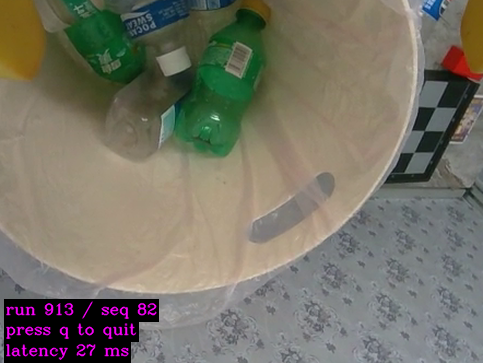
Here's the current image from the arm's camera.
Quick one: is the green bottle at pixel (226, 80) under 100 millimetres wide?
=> yes
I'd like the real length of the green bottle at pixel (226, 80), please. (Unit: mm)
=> Probably 149 millimetres.
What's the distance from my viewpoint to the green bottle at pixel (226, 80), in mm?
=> Looks like 395 millimetres.
